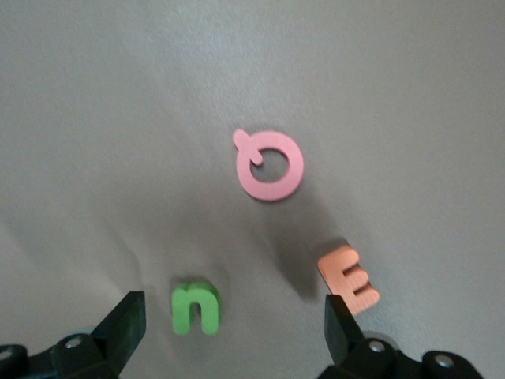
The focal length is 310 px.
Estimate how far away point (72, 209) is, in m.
0.154
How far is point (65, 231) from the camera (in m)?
0.155
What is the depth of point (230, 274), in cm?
15.8
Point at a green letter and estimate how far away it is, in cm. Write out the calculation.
Pixel: (202, 294)
Edges: (172, 308), (218, 308)
Span in the image = 218 − 172 = 46 px
Real span ≈ 2.3 cm
Distance from the camera = focal length × real span / span in the image = 310 × 2.3 / 46 = 15.5 cm
